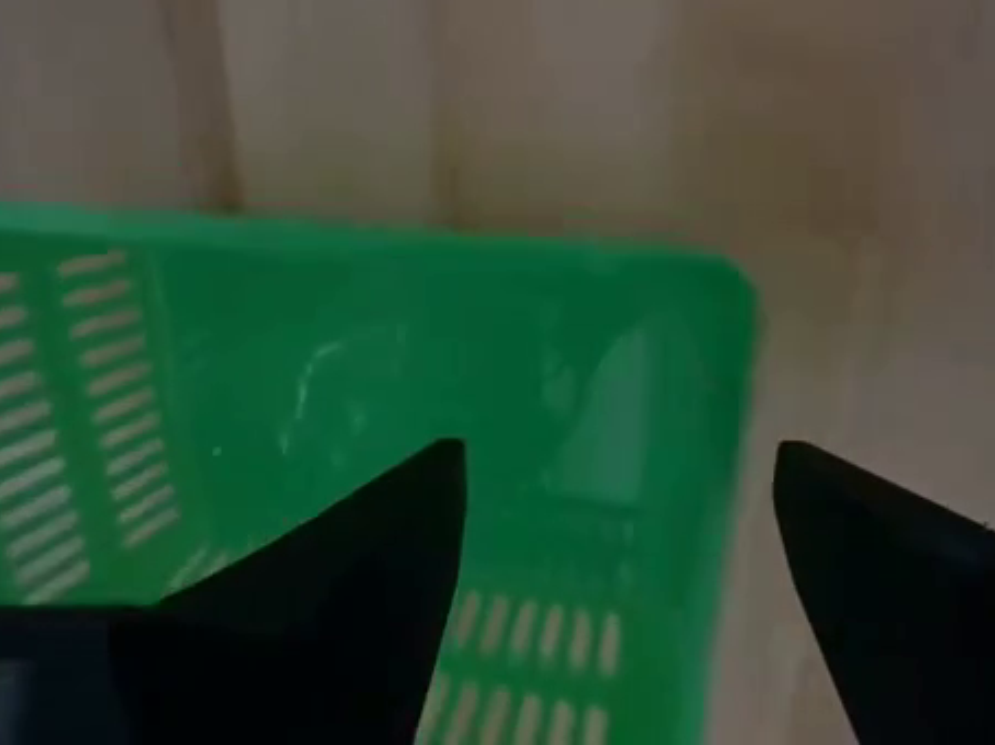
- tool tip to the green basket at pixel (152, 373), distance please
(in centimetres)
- ~13.0 centimetres
